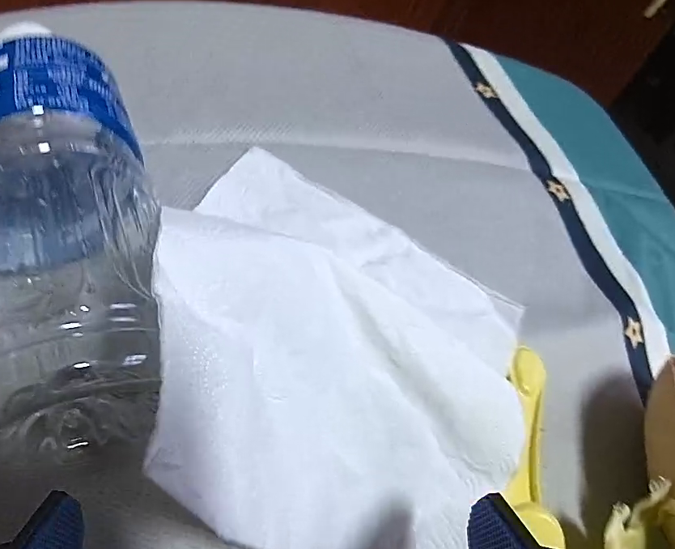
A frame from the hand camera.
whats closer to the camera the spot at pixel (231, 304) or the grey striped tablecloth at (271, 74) The spot at pixel (231, 304)
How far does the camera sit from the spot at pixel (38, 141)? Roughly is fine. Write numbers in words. Four inches
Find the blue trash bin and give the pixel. No blue trash bin in this image
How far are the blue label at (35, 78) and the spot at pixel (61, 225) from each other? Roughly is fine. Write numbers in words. Two inches
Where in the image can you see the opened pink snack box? Not in the image
